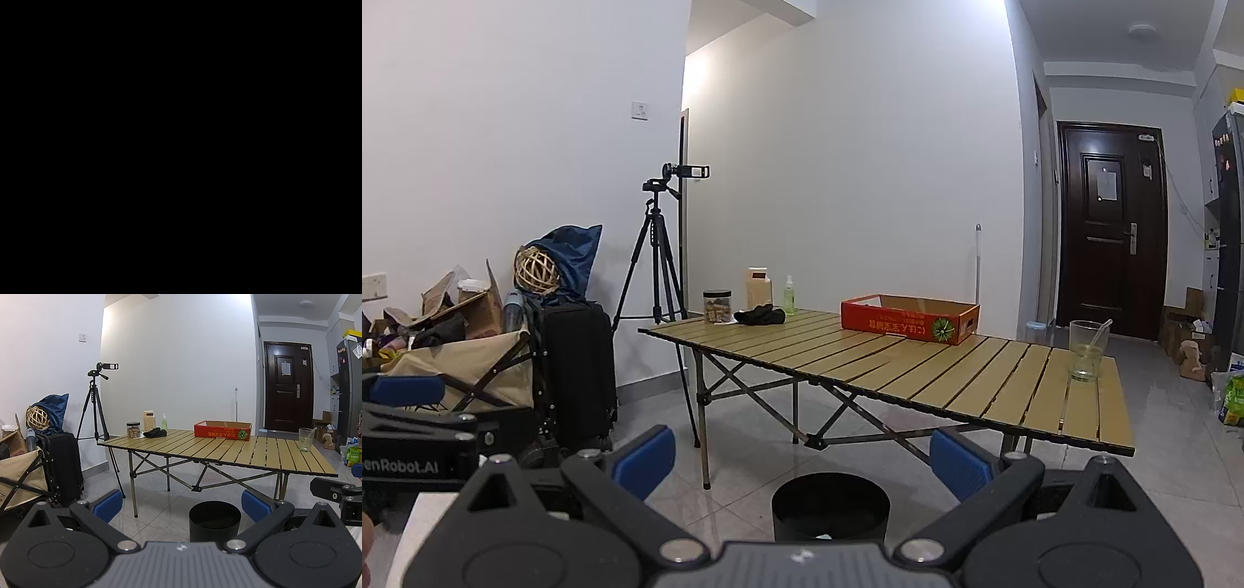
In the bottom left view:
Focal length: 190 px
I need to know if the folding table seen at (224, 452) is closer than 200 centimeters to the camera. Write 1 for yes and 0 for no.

1

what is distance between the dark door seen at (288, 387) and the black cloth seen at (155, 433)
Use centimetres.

398 centimeters.

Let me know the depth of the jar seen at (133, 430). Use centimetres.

115 centimeters.

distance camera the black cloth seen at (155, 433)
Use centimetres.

114 centimeters.

